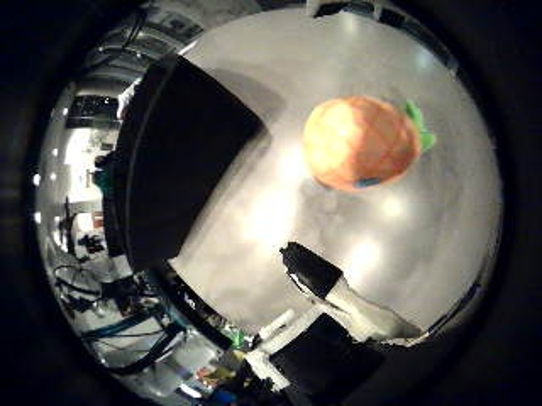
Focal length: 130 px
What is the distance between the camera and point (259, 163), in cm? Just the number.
18.3
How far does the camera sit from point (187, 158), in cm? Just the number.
12.3
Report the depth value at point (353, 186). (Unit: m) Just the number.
0.097
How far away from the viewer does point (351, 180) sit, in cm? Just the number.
8.9
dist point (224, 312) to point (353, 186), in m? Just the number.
0.382
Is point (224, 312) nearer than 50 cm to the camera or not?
Yes.
